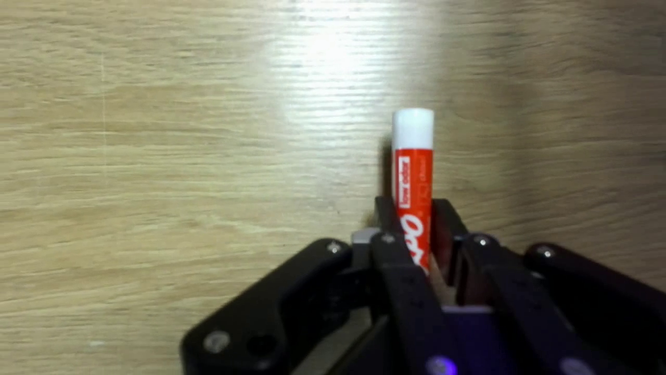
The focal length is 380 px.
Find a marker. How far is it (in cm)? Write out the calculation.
Position in the image: (412, 119)
Endpoints: (391, 190), (431, 191)
Span in pixels = √((431 - 391)² + (191 - 190)²) = 40 px
Real span ≈ 1.7 cm
Depth = focal length · real span / span in pixels = 380 · 1.7 / 40 = 16.1 cm
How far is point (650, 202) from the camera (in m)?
0.207
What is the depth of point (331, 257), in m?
0.121
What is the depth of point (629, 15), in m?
0.210
